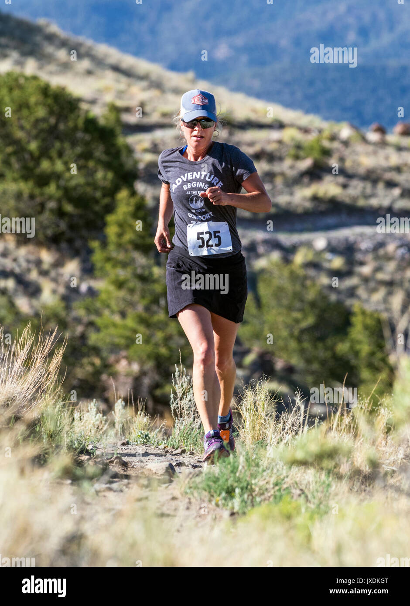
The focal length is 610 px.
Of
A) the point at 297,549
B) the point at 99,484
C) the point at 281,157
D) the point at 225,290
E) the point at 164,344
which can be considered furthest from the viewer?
the point at 281,157

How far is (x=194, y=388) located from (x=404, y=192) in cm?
3278

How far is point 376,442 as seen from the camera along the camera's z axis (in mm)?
4145

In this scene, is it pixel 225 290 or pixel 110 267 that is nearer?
pixel 225 290

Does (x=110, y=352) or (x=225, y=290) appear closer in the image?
(x=225, y=290)

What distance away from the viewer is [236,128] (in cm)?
3862

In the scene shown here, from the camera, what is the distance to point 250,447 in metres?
3.77

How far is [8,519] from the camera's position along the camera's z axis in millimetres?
2279

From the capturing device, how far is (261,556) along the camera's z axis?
7.43 ft

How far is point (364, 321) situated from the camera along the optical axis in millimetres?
20172

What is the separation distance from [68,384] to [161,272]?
4.36 metres

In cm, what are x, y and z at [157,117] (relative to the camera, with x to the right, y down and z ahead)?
(-297, -1155, 3778)

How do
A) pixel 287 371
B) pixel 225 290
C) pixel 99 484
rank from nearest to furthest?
pixel 99 484 → pixel 225 290 → pixel 287 371

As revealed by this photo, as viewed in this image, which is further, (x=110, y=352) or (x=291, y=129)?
(x=291, y=129)

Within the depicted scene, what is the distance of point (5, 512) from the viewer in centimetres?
229

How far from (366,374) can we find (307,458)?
17.4 m

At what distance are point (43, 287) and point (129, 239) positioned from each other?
15.2 feet

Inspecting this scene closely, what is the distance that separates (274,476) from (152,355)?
14162mm

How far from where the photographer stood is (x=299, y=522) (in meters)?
2.53

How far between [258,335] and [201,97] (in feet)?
61.3

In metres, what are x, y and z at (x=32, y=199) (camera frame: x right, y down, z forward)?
(-6.17, -3.73, 21.78)

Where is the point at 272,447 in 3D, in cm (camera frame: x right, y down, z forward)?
(40, 85, 359)

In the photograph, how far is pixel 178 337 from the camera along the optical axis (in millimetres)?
17781
